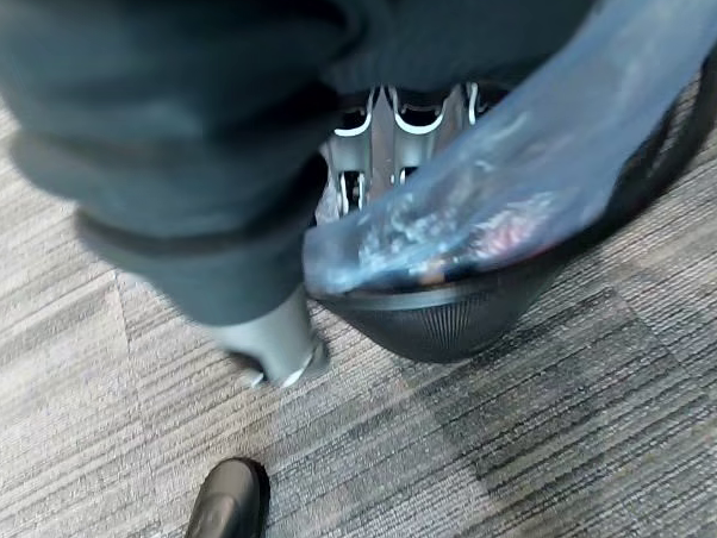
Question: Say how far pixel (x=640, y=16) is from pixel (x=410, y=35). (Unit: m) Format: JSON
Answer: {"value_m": 0.052}

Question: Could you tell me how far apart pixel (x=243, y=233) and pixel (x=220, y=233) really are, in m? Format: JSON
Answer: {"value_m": 0.006}

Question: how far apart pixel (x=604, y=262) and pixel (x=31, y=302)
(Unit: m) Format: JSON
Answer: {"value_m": 0.700}

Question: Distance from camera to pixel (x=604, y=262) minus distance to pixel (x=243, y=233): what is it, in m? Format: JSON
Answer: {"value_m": 0.299}

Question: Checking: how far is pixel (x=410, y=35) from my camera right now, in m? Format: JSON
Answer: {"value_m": 0.064}

